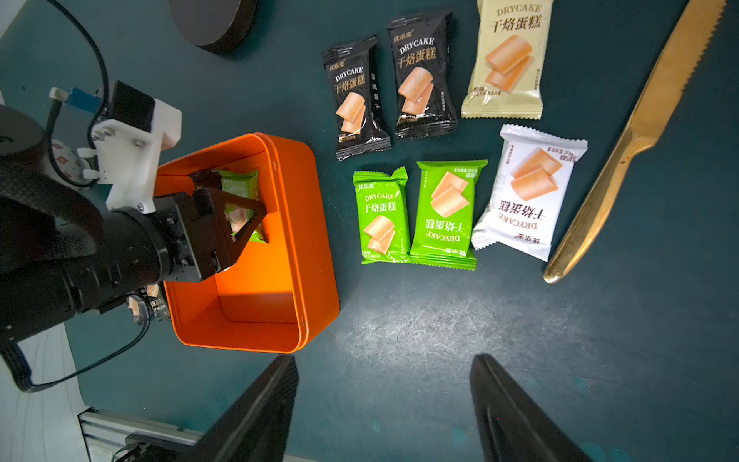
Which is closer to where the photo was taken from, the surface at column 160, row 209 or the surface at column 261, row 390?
the surface at column 261, row 390

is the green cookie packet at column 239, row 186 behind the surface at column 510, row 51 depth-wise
yes

